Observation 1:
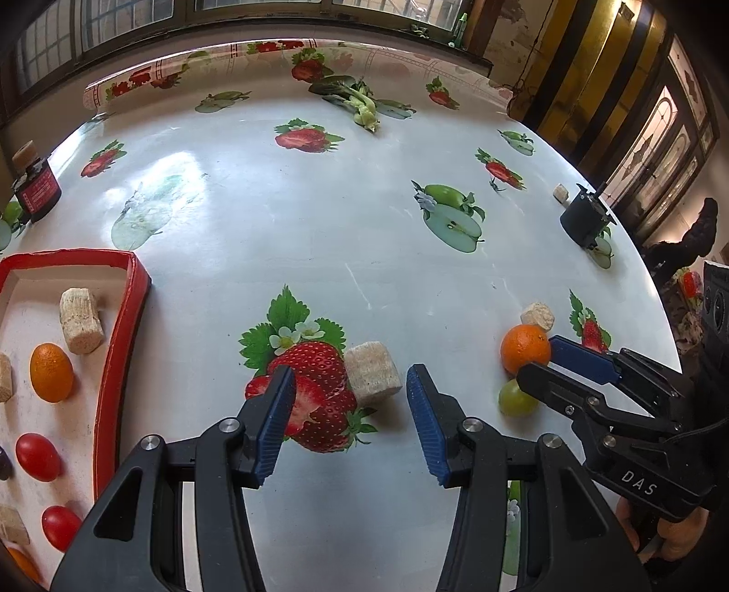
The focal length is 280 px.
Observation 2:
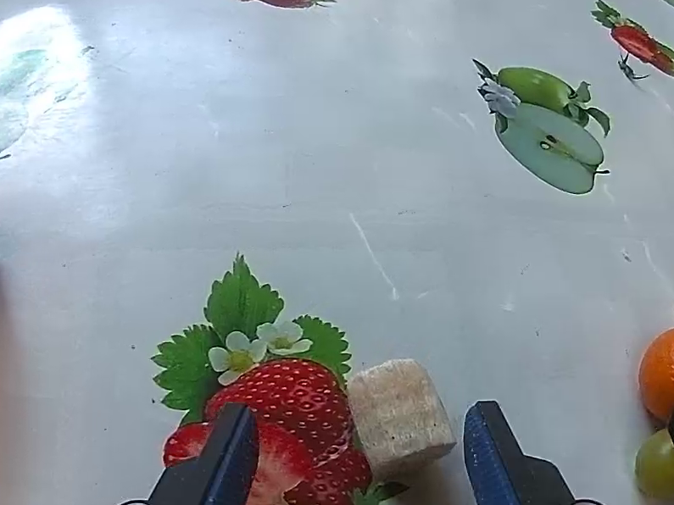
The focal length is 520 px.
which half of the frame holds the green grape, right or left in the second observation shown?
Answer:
right
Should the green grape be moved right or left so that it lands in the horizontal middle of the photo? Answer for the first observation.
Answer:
left
